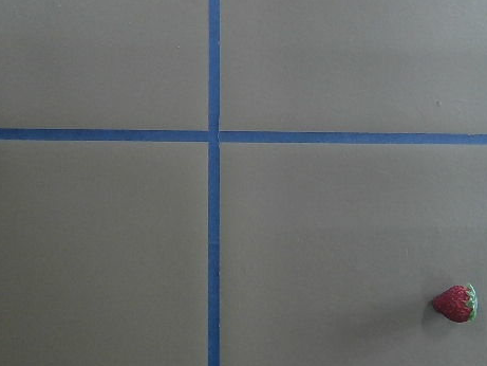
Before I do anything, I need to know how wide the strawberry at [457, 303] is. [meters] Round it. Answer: 0.03 meters
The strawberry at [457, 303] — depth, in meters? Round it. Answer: 0.42 meters
